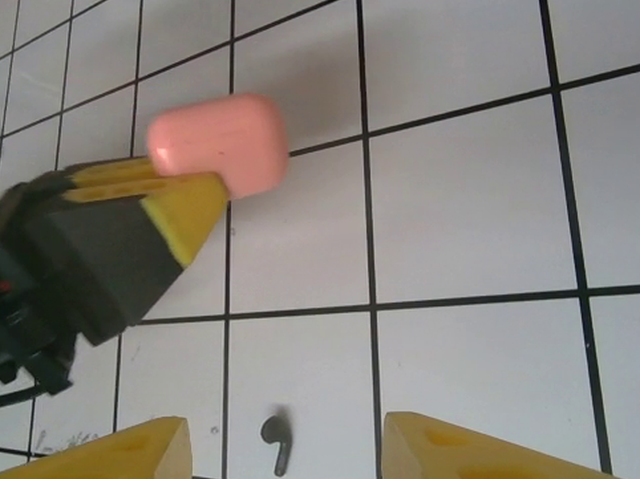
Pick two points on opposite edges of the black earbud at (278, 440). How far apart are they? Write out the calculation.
Physical size ≈ 2.7 cm
Opposite edges: (270, 418), (287, 464)
Apparent size = √((287 − 270)² + (464 − 418)²) = 49 px
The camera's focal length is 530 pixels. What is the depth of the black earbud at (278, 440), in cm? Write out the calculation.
Distance from the camera = focal length × physical size / apparent size = 530 × 2.7 / 49 = 29.2 cm
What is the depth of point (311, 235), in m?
0.31
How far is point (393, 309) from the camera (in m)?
0.28
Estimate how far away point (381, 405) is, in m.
0.27
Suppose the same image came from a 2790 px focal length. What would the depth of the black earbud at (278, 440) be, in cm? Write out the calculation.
Distance from the camera = focal length × physical size / apparent size = 2790 × 2.7 / 49 = 153.7 cm
